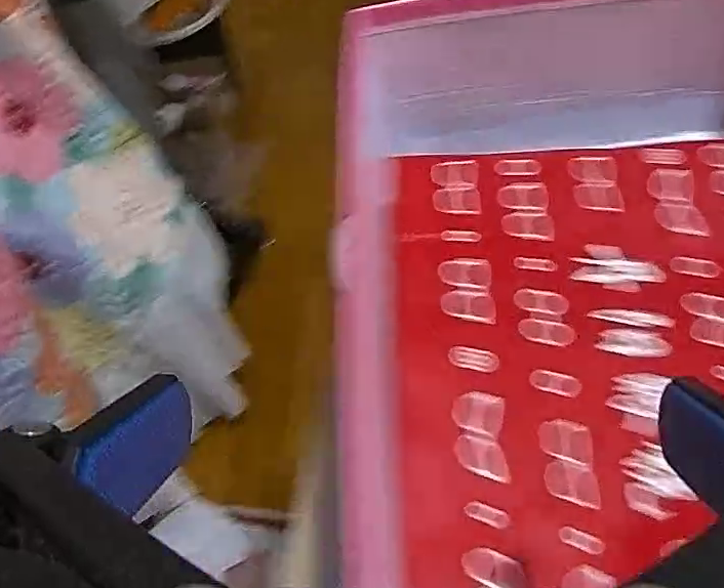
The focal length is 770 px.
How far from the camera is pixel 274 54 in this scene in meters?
1.773

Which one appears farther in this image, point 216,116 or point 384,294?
point 216,116

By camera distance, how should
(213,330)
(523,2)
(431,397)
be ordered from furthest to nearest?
(213,330) > (523,2) > (431,397)

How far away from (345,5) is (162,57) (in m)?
0.547

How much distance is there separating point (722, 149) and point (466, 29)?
143mm

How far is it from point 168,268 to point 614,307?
0.748 m

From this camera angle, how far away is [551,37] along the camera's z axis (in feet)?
1.090

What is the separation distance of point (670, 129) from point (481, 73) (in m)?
0.105

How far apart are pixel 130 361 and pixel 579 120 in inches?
30.25

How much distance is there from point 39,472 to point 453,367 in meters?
0.217

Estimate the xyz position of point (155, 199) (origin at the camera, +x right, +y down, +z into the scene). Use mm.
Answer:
(-265, -117, 951)

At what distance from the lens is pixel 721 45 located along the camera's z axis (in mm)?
328

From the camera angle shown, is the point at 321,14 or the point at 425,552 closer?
the point at 425,552

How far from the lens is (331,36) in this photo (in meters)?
1.764

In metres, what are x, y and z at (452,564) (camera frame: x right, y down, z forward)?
(0.029, 0.090, 0.240)

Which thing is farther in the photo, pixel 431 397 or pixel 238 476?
pixel 238 476

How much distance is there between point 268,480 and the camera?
109.8 centimetres

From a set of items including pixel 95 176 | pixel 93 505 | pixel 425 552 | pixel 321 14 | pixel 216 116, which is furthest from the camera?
pixel 321 14

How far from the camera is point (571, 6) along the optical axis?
320 millimetres

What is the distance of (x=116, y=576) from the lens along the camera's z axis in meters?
0.067

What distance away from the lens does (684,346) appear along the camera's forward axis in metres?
0.288

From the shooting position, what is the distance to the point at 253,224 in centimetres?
126.5

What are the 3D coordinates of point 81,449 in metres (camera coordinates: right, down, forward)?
(-0.042, 0.024, 0.108)
